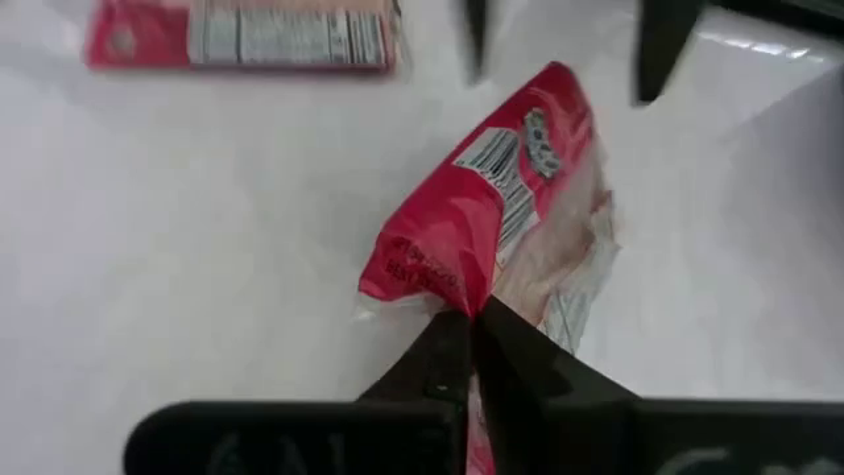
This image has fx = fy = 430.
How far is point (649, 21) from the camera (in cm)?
11.4
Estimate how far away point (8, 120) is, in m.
0.202
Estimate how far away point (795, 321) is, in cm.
21.9
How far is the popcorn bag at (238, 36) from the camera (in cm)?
23.0
